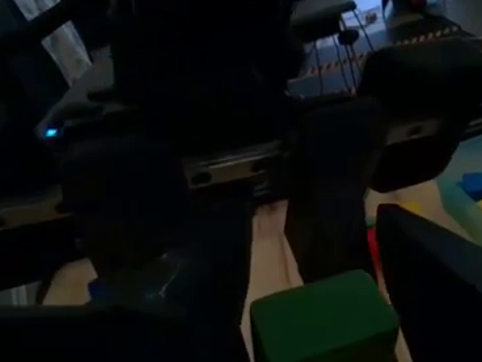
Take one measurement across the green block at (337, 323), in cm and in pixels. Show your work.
Physical size: about 2.5 cm
Edges: (252, 323), (397, 323)
Size in the image = 397 - 252 = 145 px
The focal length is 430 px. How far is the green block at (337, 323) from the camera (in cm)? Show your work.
Depth = focal length * physical size / size in the image = 430 * 2.5 / 145 = 7.4 cm
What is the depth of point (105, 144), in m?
0.108
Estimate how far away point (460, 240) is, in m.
0.081
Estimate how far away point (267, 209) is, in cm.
59.2
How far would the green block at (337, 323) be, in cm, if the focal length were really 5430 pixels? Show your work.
Depth = focal length * physical size / size in the image = 5430 * 2.5 / 145 = 93.6 cm
